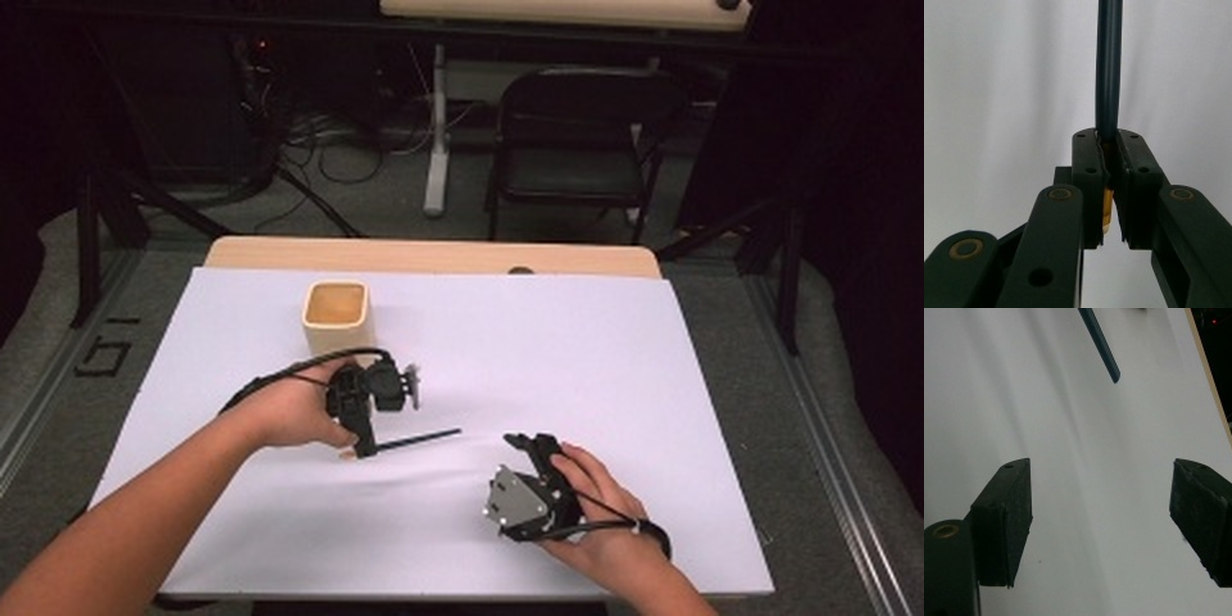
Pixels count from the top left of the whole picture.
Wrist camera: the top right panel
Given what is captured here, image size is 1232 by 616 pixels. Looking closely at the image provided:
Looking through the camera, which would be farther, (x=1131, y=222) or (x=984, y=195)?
(x=984, y=195)

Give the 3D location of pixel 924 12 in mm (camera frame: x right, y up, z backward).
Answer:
(-72, 67, -133)

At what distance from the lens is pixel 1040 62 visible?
14.4 cm

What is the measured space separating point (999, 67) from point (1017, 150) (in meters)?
0.045

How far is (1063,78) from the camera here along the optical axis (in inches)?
5.80

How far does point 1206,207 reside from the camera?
0.067m

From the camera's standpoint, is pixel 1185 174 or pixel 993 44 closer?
pixel 993 44

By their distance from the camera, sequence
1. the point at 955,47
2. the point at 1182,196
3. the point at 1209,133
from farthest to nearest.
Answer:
the point at 1209,133 > the point at 955,47 > the point at 1182,196

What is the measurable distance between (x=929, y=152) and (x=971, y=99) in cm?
3.8

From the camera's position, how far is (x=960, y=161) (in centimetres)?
15.7

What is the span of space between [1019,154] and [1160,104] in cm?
8.4

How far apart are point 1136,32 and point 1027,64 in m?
0.059

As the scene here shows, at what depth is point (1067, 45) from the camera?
0.467 ft

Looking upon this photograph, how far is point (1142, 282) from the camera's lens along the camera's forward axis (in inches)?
7.69

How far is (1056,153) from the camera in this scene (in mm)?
160

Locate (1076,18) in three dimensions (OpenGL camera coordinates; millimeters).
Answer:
(-1, 67, -139)

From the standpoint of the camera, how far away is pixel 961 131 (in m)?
0.152
